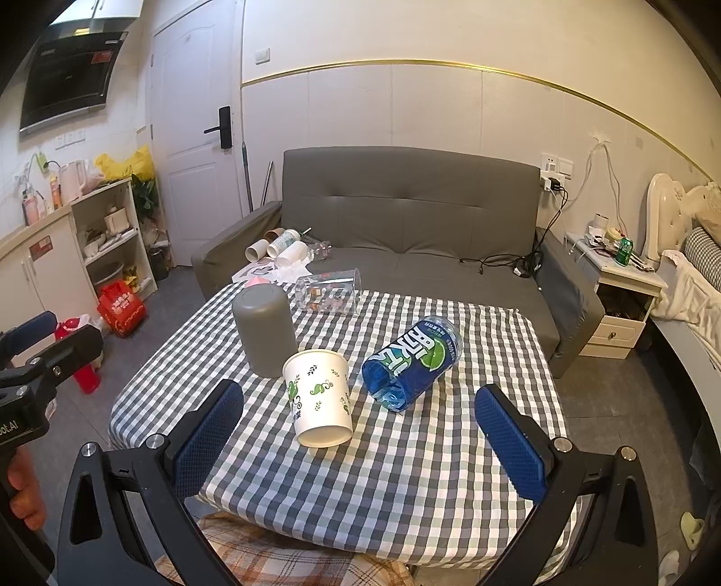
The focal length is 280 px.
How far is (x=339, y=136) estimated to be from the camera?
3.645 feet

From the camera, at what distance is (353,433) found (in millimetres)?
263

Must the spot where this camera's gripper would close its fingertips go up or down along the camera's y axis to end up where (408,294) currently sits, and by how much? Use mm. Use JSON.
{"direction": "up", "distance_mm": 66}

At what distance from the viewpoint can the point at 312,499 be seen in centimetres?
20.0

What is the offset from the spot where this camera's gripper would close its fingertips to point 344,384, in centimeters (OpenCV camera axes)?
(-1.6, 4.3, 13.5)

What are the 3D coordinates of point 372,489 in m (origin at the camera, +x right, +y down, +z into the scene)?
(0.011, 0.168, 0.209)

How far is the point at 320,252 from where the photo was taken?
3.501 feet

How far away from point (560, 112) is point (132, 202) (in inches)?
93.72

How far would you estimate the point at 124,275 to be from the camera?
1.343 m

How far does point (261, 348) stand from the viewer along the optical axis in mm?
302

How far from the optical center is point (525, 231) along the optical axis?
98.9 centimetres

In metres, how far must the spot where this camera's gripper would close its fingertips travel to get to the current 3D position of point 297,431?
0.138

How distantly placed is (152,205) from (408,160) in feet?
5.547

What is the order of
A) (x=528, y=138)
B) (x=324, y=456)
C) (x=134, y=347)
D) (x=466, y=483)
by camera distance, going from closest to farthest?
(x=466, y=483)
(x=324, y=456)
(x=528, y=138)
(x=134, y=347)

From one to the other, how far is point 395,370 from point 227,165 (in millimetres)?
1572

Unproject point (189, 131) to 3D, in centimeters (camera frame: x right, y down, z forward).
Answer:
(-106.4, -106.3, 123.4)

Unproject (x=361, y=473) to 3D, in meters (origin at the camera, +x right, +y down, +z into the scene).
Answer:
(0.001, 0.158, 0.225)

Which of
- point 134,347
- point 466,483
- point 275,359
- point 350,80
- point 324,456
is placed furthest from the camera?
point 134,347

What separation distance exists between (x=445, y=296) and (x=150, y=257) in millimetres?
1948

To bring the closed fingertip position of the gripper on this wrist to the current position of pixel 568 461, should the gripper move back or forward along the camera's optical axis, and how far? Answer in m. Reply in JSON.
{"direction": "back", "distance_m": 0.077}

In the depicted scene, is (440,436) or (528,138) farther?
(528,138)

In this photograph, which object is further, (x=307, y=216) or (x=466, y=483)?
(x=307, y=216)

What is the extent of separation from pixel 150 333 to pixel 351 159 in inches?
52.78

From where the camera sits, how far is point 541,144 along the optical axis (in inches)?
34.54

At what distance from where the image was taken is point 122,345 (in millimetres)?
1076

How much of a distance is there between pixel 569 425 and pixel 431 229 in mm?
953

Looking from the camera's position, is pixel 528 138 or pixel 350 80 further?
pixel 350 80
